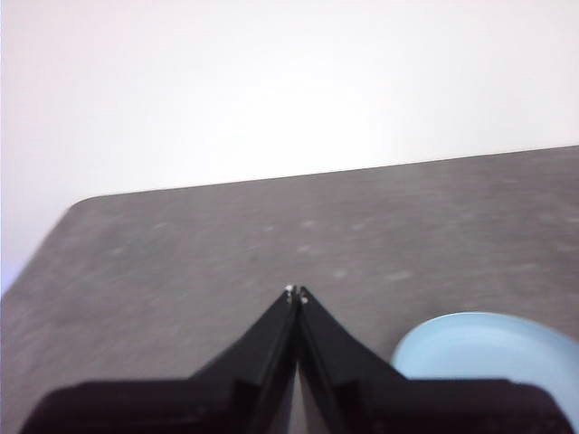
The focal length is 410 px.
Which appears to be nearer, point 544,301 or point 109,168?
point 544,301

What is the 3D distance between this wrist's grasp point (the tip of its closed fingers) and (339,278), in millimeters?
418

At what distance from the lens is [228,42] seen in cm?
68.3

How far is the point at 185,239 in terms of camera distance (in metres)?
0.645

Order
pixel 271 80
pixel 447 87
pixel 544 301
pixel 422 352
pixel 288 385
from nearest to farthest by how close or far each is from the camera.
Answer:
pixel 288 385, pixel 422 352, pixel 544 301, pixel 271 80, pixel 447 87

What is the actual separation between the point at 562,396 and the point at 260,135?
0.599 m

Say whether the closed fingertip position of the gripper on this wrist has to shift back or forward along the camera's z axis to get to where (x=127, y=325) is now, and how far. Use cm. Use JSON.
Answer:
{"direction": "forward", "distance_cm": 35.4}

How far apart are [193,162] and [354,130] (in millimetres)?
315

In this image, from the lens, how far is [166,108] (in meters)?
0.728

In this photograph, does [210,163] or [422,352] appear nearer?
[422,352]

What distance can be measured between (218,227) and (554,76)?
2.269 ft

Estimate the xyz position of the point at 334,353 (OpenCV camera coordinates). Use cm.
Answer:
(0.8, 2.9, 8.8)

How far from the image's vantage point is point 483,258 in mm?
564

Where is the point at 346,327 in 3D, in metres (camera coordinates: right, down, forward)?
(0.057, 0.125, 0.467)

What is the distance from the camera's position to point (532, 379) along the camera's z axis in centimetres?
39.1

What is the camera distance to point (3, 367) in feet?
1.451

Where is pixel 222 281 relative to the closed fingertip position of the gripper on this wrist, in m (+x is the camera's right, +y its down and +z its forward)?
(-0.099, 0.059, 0.417)

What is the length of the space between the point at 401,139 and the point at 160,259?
50.8 cm

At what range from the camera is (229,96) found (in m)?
0.730

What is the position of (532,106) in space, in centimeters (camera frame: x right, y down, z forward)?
(46.5, -22.0, 81.3)

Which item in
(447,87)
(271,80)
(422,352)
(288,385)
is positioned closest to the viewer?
(288,385)

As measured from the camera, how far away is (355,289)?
1.712 feet

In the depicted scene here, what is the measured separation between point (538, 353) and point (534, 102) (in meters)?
0.583

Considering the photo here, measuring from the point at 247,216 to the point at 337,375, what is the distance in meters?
0.627

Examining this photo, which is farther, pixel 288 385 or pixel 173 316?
pixel 173 316

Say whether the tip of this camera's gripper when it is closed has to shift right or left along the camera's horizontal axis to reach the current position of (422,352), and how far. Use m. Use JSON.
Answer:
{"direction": "right", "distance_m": 0.127}

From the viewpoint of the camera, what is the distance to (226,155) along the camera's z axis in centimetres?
78.7
